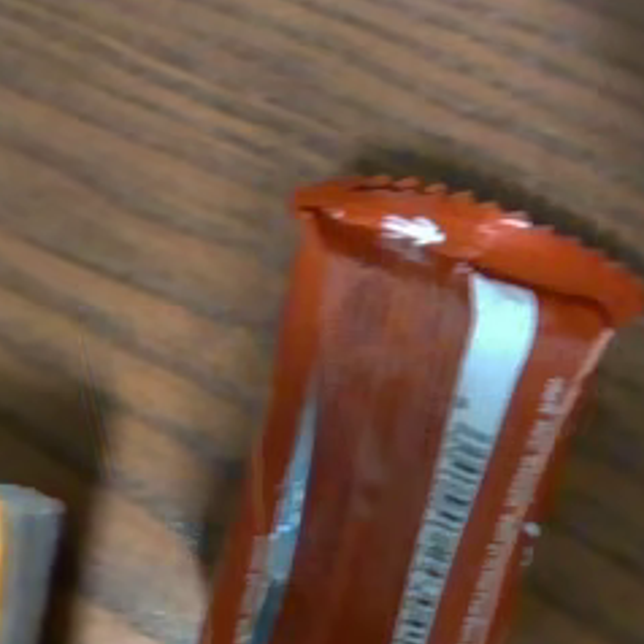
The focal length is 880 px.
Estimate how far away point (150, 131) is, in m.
0.15
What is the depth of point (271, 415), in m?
0.12
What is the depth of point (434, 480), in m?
0.11
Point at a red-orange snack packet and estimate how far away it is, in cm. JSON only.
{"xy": [453, 315], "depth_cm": 11.6}
